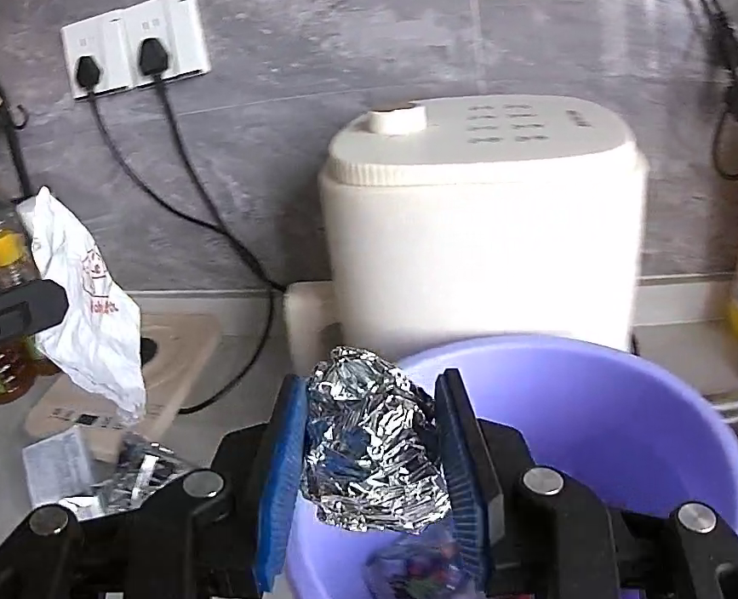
> For this photo, is the spot at x=644, y=500 or the spot at x=95, y=164 closer to the camera?
A: the spot at x=95, y=164 B: the spot at x=644, y=500
B
> I'm trying to figure out how much farther back the spot at x=243, y=227 is than the spot at x=44, y=493. Any idea?
A: 19.1 centimetres B: 50.4 centimetres C: 11.8 centimetres D: 31.0 centimetres
A
> what is distance of the spot at x=555, y=578 to the camera
A: 2.8 centimetres B: 1.3 centimetres C: 5.8 centimetres D: 0.6 centimetres
C
> Between the spot at x=344, y=264 and the spot at x=243, y=227, how far is it?
A: 27.9 centimetres B: 16.1 centimetres
A
